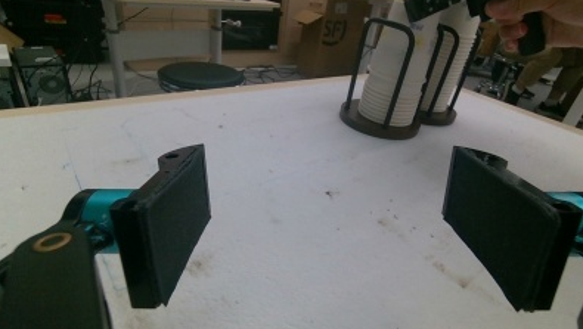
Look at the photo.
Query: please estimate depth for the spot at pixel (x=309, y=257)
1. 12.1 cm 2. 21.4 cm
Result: 2.
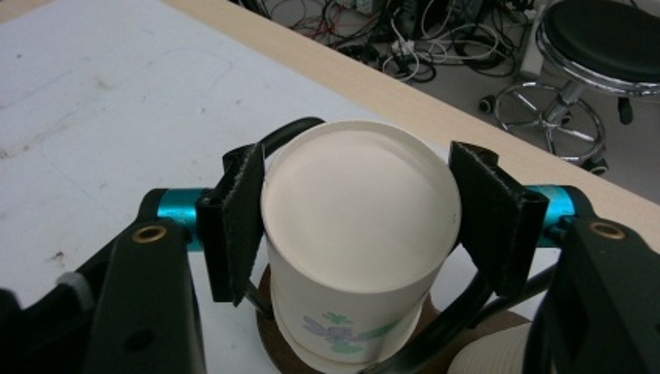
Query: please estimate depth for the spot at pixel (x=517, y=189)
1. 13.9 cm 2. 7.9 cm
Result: 2.
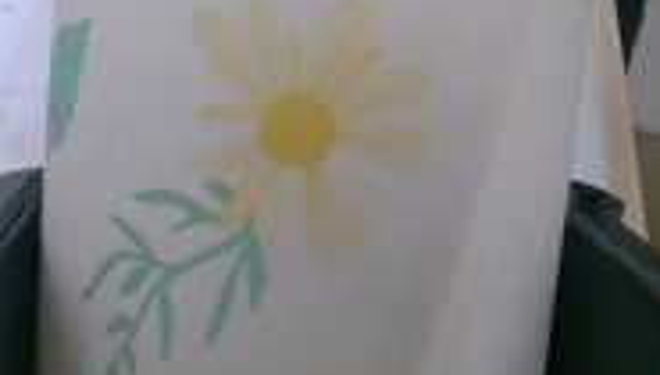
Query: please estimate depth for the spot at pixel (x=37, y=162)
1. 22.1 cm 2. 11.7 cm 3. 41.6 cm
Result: 1.
